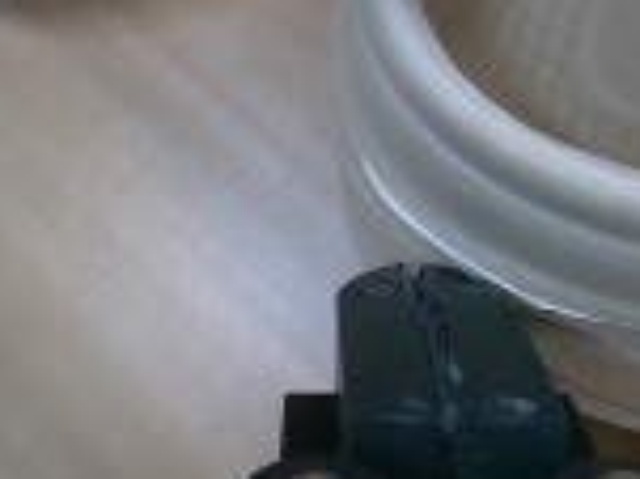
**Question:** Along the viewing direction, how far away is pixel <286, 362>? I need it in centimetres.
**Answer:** I'd estimate 15.1 cm.

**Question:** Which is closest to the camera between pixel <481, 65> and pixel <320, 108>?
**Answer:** pixel <481, 65>

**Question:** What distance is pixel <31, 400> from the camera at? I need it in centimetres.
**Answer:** Pixel <31, 400> sits about 15.3 cm away.

